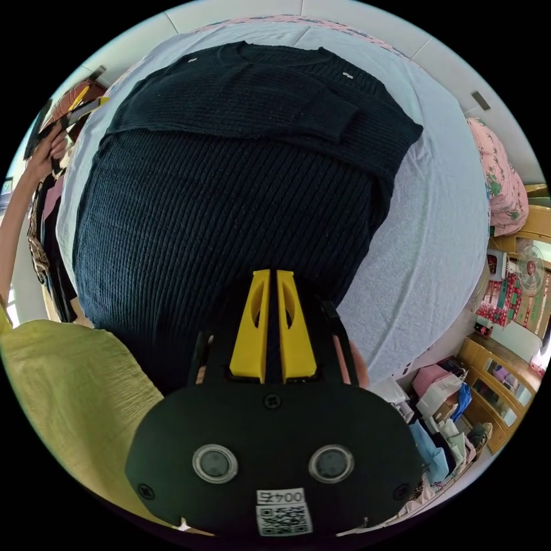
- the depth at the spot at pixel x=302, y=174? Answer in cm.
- The depth is 17.1cm.
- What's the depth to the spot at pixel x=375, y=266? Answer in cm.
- Looks like 20.4cm.
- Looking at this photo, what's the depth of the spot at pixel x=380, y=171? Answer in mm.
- 152mm.
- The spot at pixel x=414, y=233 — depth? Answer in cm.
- The depth is 19.1cm.
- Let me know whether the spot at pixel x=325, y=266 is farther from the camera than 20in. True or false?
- False
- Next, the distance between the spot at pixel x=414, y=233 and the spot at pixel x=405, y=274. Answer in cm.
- Looks like 6.7cm.
